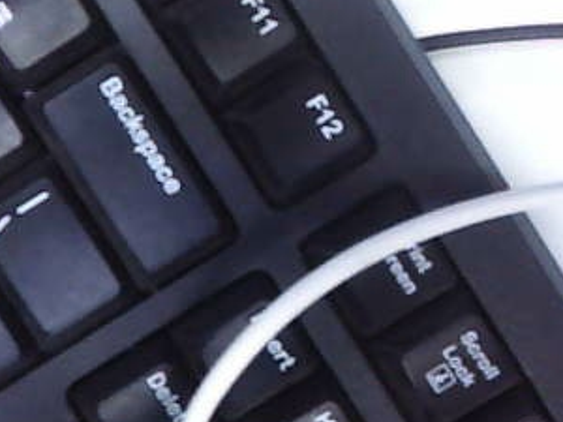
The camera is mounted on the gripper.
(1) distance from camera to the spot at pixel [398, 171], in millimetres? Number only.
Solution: 142
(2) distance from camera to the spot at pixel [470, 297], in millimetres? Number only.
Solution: 146
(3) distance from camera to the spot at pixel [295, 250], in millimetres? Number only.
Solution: 141
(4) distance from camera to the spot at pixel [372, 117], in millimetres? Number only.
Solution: 140
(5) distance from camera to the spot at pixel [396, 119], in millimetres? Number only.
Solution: 140
